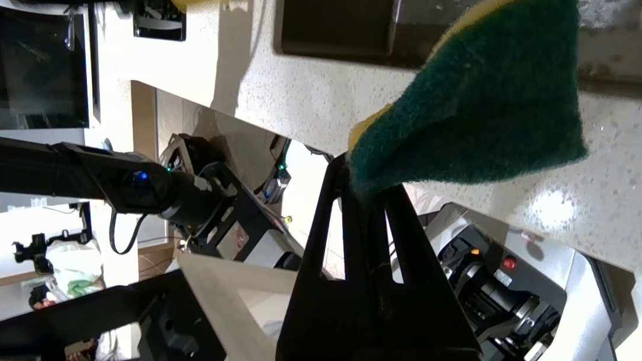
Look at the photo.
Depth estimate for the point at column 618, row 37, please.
about 38.6 centimeters
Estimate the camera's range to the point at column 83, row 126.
about 132.0 centimeters
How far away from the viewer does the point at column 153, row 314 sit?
about 29.5 centimeters
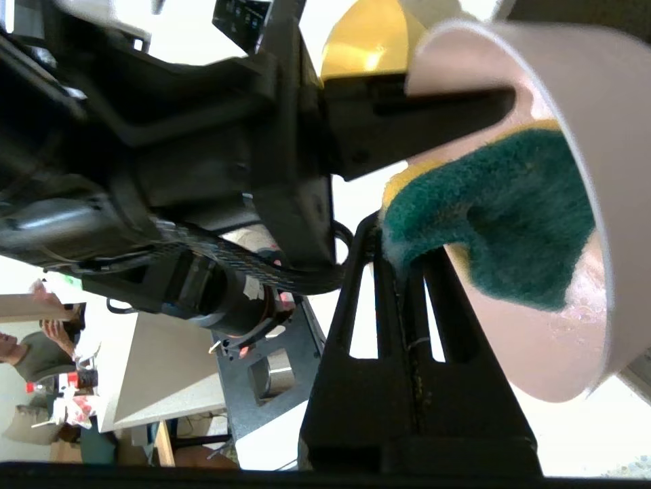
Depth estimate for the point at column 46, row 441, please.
about 361.2 centimeters
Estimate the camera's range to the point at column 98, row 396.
about 155.2 centimeters
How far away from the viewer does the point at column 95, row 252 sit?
about 20.4 centimeters
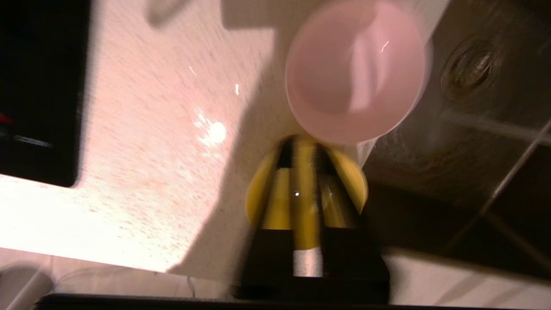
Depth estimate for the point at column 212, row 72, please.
about 26.6 centimeters
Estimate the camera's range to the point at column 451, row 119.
about 56.1 centimeters
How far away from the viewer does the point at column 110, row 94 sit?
about 26.4 centimeters
